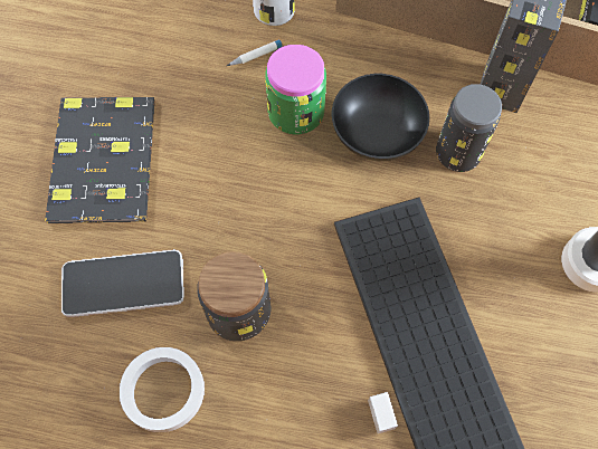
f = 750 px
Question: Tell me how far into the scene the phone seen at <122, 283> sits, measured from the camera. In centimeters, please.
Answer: It's 103.0cm away.

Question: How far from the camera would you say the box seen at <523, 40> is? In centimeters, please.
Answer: Depth: 99.0cm.

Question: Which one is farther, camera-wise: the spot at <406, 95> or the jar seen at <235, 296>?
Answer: The spot at <406, 95> is deeper.

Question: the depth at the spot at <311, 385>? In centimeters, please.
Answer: 98.4cm or so.

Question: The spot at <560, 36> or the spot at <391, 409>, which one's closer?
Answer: The spot at <391, 409> is in front.

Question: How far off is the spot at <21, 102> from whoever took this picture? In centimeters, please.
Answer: Around 114.8cm.

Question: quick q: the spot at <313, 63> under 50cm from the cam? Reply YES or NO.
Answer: NO

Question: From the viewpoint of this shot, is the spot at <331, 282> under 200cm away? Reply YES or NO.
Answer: YES

